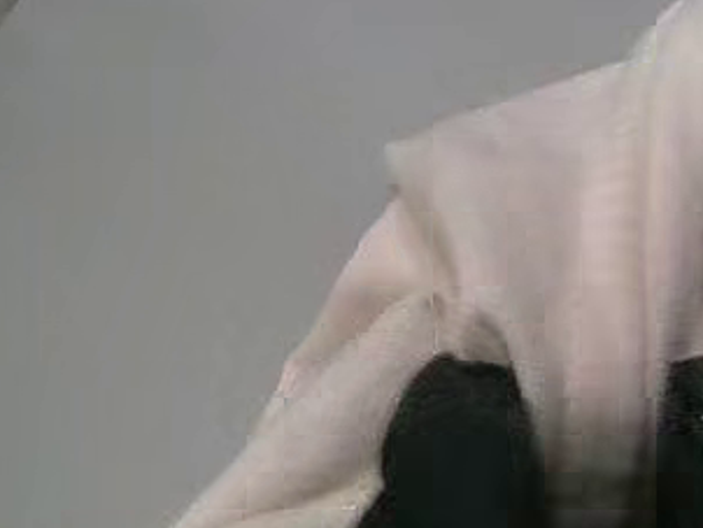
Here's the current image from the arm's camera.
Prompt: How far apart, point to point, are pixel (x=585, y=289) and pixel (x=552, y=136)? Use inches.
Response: 1.0

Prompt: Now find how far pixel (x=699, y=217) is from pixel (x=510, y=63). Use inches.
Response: 4.5

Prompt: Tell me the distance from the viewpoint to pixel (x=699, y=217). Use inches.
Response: 3.6

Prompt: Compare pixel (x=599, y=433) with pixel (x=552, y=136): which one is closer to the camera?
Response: pixel (x=599, y=433)

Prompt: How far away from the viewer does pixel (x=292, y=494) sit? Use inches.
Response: 4.1

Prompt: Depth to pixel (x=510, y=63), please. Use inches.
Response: 7.8

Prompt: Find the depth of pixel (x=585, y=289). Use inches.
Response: 3.5

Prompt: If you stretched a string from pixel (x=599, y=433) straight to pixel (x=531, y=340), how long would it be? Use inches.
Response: 0.4

